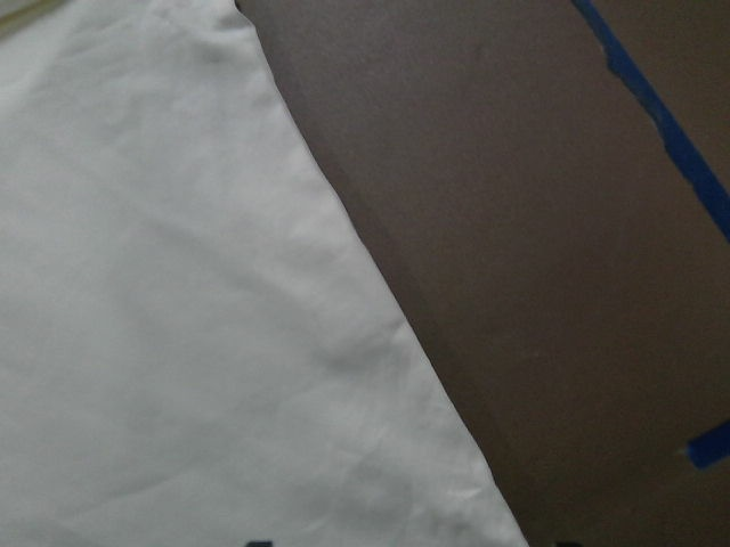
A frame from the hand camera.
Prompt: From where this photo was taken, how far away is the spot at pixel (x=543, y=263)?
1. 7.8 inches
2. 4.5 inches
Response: 1

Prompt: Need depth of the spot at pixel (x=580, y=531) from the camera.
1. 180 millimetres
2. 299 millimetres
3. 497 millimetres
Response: 1

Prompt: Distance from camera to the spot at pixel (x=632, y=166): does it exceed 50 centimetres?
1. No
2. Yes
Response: 1

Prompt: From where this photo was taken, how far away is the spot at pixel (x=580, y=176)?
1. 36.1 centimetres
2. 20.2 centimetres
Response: 2

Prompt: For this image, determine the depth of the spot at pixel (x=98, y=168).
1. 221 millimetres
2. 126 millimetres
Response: 1

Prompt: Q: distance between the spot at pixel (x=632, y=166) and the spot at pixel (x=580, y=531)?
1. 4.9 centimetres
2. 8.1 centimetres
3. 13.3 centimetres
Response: 3

